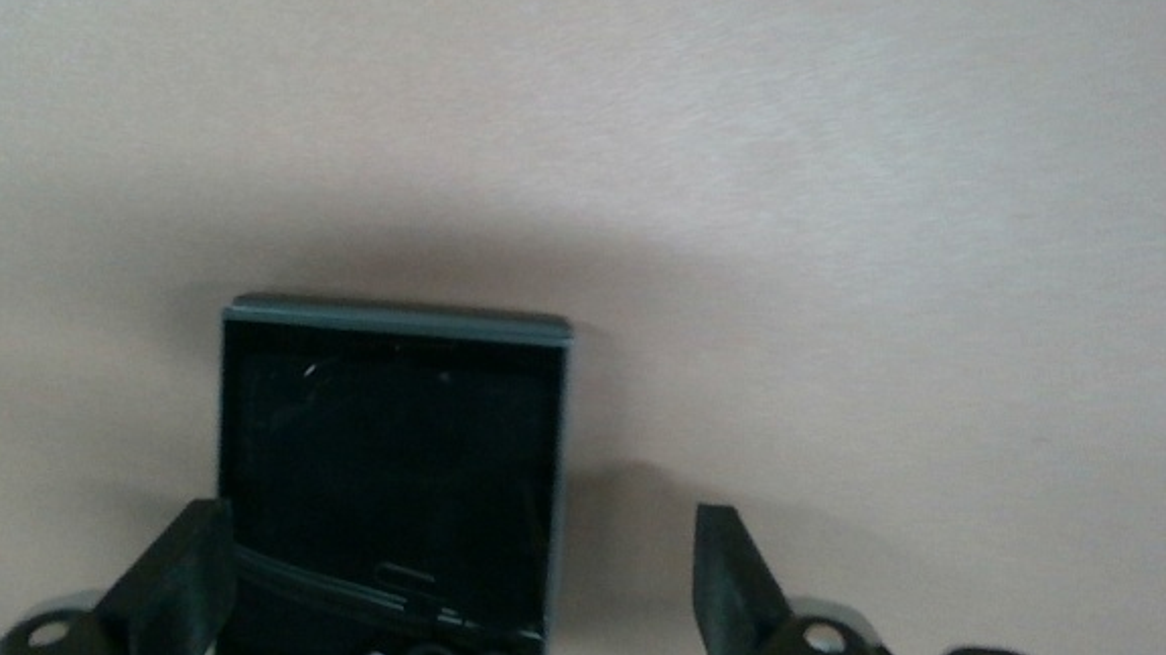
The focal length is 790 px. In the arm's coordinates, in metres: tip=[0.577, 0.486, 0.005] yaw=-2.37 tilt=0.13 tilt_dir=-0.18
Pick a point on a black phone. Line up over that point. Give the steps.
Black phone: pixel (392, 430)
Where the gripper would land: (470, 522)
Offset right in the picture ≈ -0.014 m
Offset up in the picture ≈ 0.022 m
Picture right, in the arm's axes = (cos(yaw), sin(yaw)) = (cos(-2.37), sin(-2.37)) = (-0.717, -0.697)
Picture up, in the arm's axes = (-sin(yaw), cos(yaw)) = (0.697, -0.717)
Move = offset right × picture right + offset up × picture up = -0.014 × (-0.717, -0.697) + 0.022 × (0.697, -0.717) = (0.025, -0.006) m
Target = tip + move = (0.577, 0.486) + (0.025, -0.006) = (0.602, 0.480) m
Distance to move = √(0.025² + (-0.006)²) = 0.026 m
Lined up already (within 0.02 m)? 0.026 ≥ 0.02, so no
